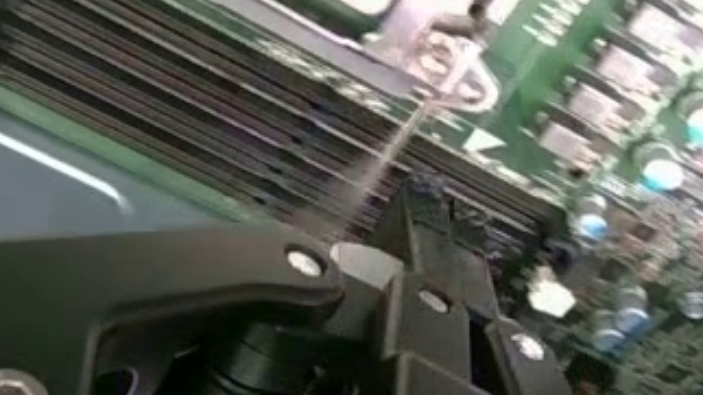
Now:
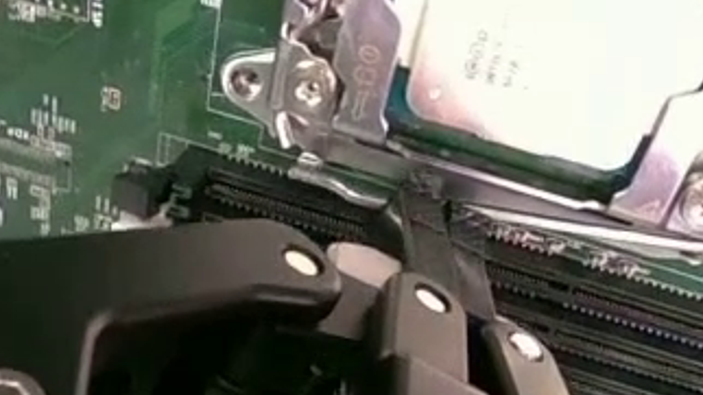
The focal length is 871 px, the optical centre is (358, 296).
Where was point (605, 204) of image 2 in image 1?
[360, 43]
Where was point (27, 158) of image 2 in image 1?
out of view
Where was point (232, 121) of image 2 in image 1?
out of view
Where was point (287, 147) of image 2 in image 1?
out of view
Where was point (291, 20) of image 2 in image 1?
out of view
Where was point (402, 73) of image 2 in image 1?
out of view
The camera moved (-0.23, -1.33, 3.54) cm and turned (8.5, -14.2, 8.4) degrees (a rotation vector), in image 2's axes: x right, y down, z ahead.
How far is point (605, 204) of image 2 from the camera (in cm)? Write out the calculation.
In image 1: (360, 43)
Lens distortion: small
With the camera's turn undone = (360, 43) rotated by (-8.5, 14.2, -8.4) degrees = (548, 160)
Disparity in x = 548 − 605 = -57 px
Pixels from centre = 548 − 358 = 190 px
Depth = (focal length × move right − pixels from centre × move ahead) / disparity = (871 × (-0.23) − 190 × 3.54) / (-57) = (-200.33 − 672.6) / (-57) = -872.93 / (-57) = 15.3 cm
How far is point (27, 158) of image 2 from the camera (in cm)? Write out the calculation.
In image 1: out of view, so can't triangulate
Depth by eye ≈ 17.4 cm
